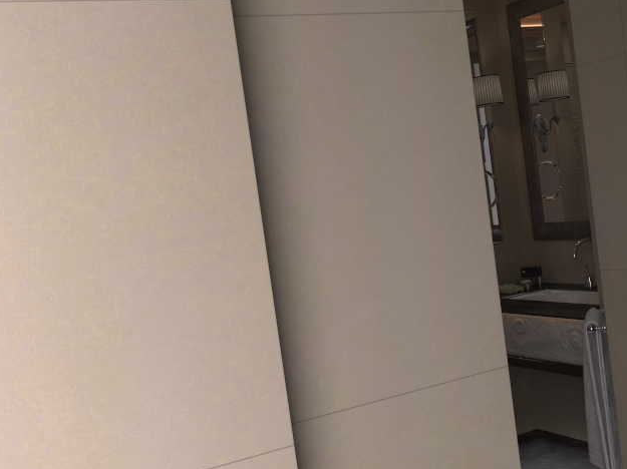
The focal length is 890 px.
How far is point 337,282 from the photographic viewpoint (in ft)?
4.70

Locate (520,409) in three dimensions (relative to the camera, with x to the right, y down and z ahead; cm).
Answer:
(119, 101, 503)

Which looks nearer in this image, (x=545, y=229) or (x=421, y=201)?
(x=421, y=201)

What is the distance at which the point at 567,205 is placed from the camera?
4.68m

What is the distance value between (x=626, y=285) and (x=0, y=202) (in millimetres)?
2038

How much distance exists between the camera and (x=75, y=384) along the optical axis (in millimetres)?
1140

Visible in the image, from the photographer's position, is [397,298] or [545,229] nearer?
[397,298]

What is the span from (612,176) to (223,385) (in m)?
1.78

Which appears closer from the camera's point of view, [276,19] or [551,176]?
[276,19]

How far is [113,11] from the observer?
1.17m

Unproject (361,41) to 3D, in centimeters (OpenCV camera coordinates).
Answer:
(8, -32, 146)

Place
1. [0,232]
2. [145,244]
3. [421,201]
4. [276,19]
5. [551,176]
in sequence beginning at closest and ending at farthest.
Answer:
[0,232], [145,244], [276,19], [421,201], [551,176]

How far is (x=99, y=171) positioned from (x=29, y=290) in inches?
6.8

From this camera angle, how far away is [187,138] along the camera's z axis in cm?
121

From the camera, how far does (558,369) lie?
4138 mm

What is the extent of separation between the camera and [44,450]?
112cm

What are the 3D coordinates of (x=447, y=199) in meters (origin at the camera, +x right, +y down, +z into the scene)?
(0.23, -0.06, 1.53)

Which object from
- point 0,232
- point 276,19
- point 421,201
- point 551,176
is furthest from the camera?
point 551,176

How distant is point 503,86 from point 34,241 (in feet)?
13.9

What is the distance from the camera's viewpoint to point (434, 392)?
1508 millimetres

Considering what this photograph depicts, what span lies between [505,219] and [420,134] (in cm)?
362

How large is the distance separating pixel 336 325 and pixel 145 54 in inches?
20.4

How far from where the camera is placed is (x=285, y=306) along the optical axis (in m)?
1.39
